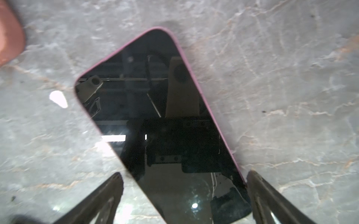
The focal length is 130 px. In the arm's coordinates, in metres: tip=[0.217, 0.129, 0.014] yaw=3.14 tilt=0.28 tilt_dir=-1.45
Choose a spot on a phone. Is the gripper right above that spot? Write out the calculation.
Phone: pixel (155, 109)
Going straight down, the gripper lands at: (183, 173)
Gap right in the picture ~ -0.019 m
Gap up in the picture ~ 0.049 m
Picture right, in the arm's axes = (cos(yaw), sin(yaw)) = (cos(3.14), sin(3.14)) = (-1.000, 0.002)
Picture up, in the arm's axes = (-sin(yaw), cos(yaw)) = (-0.002, -1.000)
Move = gap right * picture right + gap up * picture up = -0.019 * (-1.000, 0.002) + 0.049 * (-0.002, -1.000) = (0.019, -0.049) m
New position = tip + move = (0.217, 0.129) + (0.019, -0.049) = (0.236, 0.080) m
Distance to move = sqrt(0.019**2 + (-0.049)**2) = 0.053 m
Lined up (within 0.02 m)? 0.053 >= 0.02, so no
